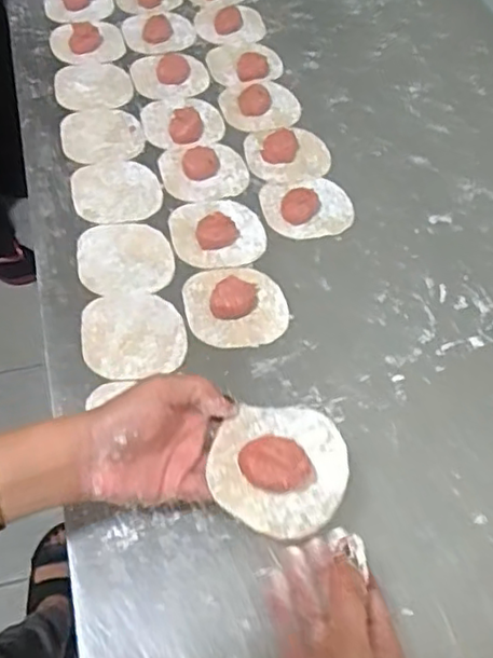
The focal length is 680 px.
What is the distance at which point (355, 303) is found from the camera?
2.007 feet

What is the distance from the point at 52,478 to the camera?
416 mm

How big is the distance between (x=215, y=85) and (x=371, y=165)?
0.638ft

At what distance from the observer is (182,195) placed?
0.652m

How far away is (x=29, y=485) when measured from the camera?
1.350 ft

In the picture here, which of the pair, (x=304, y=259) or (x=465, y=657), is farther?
(x=304, y=259)

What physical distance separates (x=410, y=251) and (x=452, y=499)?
219 millimetres

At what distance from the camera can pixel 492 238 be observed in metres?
0.665

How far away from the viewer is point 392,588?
1.678ft

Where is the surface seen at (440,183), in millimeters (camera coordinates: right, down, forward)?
(194, -149, 694)

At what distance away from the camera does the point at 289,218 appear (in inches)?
25.55

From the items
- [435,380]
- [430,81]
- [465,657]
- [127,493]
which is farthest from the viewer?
[430,81]

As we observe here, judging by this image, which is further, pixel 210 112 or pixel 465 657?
pixel 210 112

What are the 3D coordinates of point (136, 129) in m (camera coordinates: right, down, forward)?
(-0.116, -0.212, 0.688)

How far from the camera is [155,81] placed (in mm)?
726

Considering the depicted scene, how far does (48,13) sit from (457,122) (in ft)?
1.640

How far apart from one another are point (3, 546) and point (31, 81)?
0.864 meters

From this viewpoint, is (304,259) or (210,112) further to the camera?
(210,112)

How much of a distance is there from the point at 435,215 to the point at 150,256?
28.0 centimetres

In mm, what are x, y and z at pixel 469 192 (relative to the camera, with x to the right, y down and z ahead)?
(221, -140, 692)

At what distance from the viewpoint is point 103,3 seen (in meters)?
0.785

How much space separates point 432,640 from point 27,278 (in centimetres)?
120.1

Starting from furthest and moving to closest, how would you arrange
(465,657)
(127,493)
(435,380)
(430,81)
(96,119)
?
(430,81), (96,119), (435,380), (465,657), (127,493)
